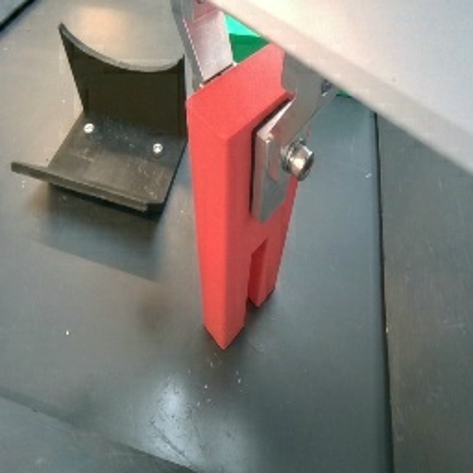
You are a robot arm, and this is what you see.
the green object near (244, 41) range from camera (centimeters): 33.3
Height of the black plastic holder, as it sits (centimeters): 6.3
